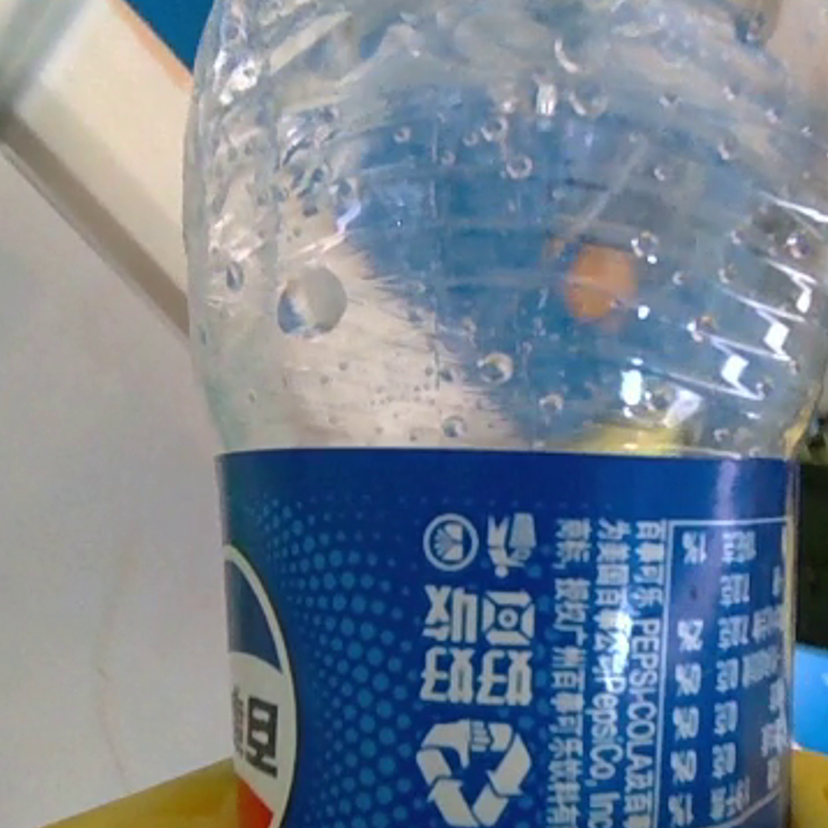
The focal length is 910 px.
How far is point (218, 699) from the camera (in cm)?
53.1
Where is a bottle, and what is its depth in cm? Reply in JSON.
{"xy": [526, 176], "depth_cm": 6.7}
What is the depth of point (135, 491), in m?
0.584
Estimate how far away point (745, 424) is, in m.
0.070
